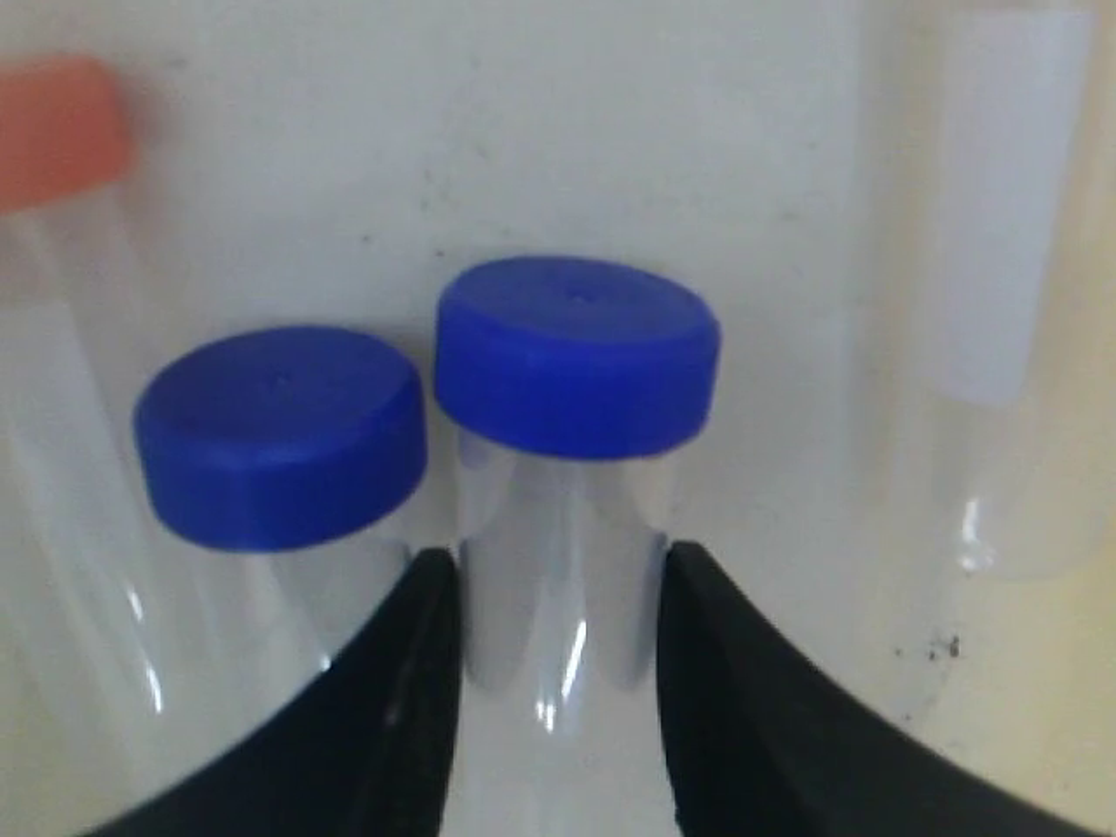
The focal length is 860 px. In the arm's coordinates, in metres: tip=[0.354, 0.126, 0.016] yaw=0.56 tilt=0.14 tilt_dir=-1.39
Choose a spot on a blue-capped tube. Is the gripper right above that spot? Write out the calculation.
Blue-capped tube: at (574, 360)
Where the gripper would land: (553, 581)
Error right in the picture ≈ 0.002 m
Error up in the picture ≈ 0.046 m
Picture right, in the arm's axes = (cos(yaw), sin(yaw)) = (cos(0.56), sin(0.56)) = (0.847, 0.531)
Picture up, in the arm's axes = (-sin(yaw), cos(yaw)) = (-0.531, 0.847)
Move = error right · picture right + error up · picture up = 0.002 · (0.847, 0.531) + 0.046 · (-0.531, 0.847) = (-0.023, 0.040) m
Goal = tip + move = (0.354, 0.126) + (-0.023, 0.040) = (0.331, 0.166) m
Distance to move = √((-0.023)² + 0.040²) = 0.046 m
Lined up (within 0.02 m)? 0.046 ≥ 0.02, so no
